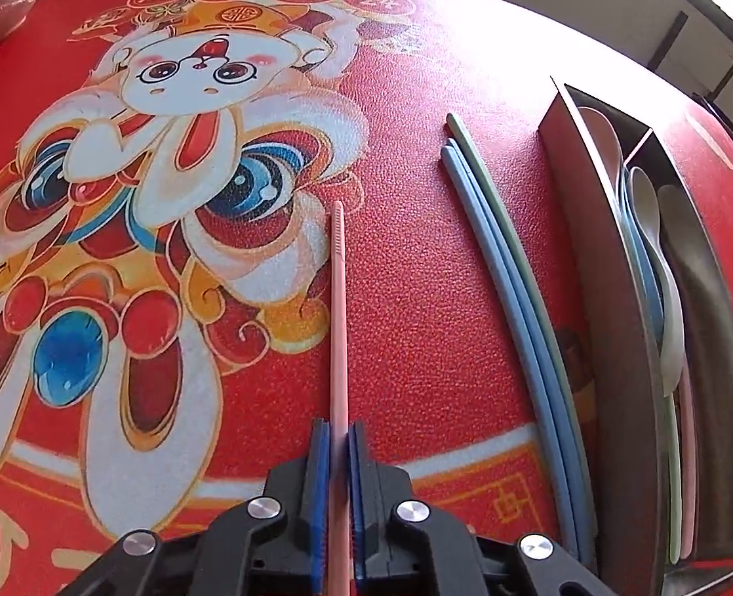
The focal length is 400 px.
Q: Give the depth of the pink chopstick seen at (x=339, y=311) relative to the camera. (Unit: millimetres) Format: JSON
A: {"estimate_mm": 147}
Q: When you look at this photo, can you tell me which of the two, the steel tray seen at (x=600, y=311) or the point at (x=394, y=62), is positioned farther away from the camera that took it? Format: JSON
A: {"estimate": "point at (x=394, y=62)"}
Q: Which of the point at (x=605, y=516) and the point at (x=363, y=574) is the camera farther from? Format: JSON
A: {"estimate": "point at (x=605, y=516)"}
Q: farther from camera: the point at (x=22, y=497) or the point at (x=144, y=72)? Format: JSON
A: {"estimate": "point at (x=144, y=72)"}
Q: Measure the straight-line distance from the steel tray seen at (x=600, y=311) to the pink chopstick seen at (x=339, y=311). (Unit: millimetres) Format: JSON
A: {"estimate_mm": 116}
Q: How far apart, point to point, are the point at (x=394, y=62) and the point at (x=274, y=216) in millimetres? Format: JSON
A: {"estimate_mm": 164}
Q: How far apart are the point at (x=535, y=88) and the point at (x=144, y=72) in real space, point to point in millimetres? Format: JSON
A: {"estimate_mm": 288}
